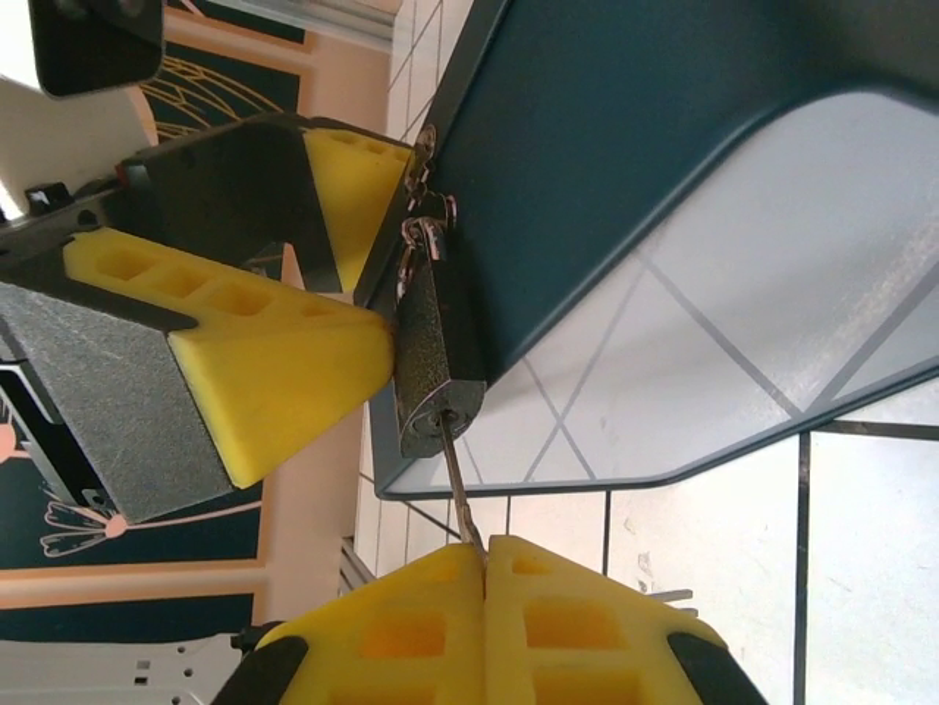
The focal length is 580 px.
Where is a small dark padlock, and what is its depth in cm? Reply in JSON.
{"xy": [437, 363], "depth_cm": 10.5}
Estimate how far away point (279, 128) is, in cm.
18.8
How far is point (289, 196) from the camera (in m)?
0.200
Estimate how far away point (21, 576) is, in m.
0.654
